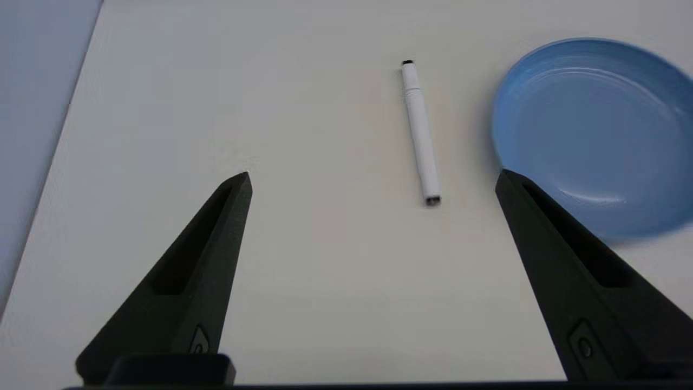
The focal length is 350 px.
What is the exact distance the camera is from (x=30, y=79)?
13.26 inches

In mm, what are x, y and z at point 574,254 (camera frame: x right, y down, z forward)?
(54, 13, 84)

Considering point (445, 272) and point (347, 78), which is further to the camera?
point (347, 78)

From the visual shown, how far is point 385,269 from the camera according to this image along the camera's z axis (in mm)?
305

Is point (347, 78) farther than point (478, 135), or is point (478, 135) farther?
point (347, 78)

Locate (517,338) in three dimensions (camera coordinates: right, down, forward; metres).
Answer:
(0.134, 0.112, 0.281)

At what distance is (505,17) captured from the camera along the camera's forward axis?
15.26 inches

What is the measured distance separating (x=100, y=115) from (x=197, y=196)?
0.505ft

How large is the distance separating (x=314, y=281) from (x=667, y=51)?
0.431m

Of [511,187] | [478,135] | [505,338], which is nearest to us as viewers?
[511,187]

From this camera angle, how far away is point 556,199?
311 millimetres

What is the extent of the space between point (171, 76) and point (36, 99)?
0.414 ft

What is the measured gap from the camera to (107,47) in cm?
40.1

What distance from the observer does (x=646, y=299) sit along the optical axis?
0.071 meters

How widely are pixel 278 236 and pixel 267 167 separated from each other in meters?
0.071

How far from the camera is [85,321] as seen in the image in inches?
11.88

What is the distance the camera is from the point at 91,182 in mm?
346

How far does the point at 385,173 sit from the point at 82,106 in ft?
1.103

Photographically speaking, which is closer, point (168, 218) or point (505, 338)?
point (505, 338)

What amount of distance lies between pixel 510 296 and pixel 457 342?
59 mm

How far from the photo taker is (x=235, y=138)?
35.4 centimetres

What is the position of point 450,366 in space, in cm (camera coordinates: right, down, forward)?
(7.8, 13.3, 27.7)

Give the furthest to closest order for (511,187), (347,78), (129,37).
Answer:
1. (129,37)
2. (347,78)
3. (511,187)
